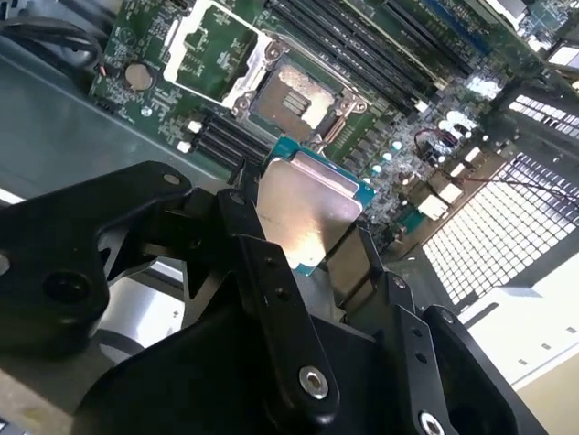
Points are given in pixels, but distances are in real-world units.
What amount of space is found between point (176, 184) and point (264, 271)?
0.04 m

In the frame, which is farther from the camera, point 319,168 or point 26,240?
point 319,168

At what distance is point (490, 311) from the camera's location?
23.9cm

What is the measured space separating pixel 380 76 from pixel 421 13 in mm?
51

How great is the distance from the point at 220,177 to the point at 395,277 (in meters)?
0.24

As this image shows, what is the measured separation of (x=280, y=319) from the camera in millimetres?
71

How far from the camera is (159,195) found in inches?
3.71

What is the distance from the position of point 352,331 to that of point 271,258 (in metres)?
0.03

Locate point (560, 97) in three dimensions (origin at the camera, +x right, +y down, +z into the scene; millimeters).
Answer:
(189, -84, 250)

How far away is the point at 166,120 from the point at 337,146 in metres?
0.15

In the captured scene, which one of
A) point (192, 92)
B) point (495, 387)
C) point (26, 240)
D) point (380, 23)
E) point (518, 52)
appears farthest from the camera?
point (192, 92)

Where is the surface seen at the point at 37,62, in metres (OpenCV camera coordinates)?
(-0.206, -0.126, 0.292)

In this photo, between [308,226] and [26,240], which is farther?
[308,226]

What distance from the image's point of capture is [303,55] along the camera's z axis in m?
0.28

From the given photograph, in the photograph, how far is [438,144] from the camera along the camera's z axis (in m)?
0.32

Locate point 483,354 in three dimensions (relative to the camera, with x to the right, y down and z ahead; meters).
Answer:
(0.054, 0.038, 0.099)

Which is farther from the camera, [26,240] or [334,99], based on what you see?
[334,99]

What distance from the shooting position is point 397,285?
0.380ft

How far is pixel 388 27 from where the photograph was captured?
0.884 feet

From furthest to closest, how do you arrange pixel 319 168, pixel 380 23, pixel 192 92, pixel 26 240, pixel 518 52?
pixel 192 92 > pixel 380 23 > pixel 518 52 > pixel 319 168 > pixel 26 240

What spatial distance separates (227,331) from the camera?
7.4cm

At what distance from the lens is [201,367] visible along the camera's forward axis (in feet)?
0.21

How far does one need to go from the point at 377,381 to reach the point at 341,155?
262 mm
